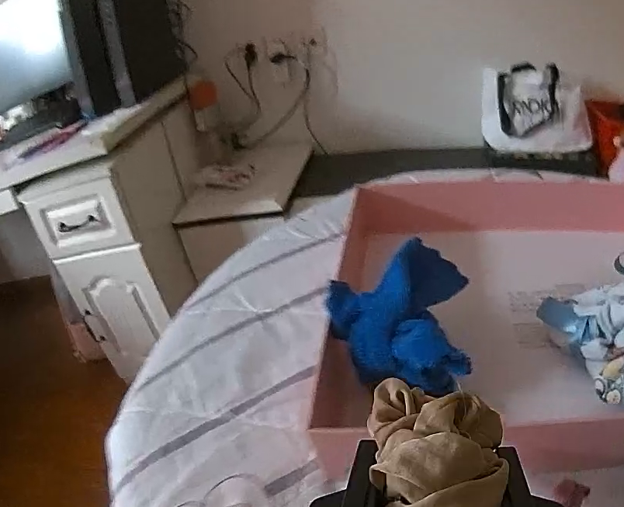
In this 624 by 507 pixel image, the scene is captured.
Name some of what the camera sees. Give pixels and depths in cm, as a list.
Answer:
- bunched tan cloth [439, 484]: 9.0 cm
- striped bedsheet [246, 354]: 33.9 cm

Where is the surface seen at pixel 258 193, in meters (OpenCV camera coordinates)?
(-0.149, -0.162, 1.307)

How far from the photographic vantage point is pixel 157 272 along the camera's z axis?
123.8 centimetres

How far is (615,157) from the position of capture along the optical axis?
1117 mm

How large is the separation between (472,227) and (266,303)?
19.1 cm

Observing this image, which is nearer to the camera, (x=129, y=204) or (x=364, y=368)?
(x=364, y=368)

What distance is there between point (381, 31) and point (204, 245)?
78.6 centimetres

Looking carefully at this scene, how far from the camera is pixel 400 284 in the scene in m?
0.29

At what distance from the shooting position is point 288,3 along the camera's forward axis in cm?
131.2

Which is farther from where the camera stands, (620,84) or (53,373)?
(53,373)

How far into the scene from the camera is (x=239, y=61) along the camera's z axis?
1.42 meters

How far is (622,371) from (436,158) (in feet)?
4.08

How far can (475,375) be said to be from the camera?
10.99 inches

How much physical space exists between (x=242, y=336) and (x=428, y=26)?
123.6cm

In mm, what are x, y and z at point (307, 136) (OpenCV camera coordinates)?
(-25, -375, 1534)

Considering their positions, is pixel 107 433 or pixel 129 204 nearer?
pixel 129 204

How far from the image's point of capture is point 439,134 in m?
1.47

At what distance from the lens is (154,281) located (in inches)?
48.07
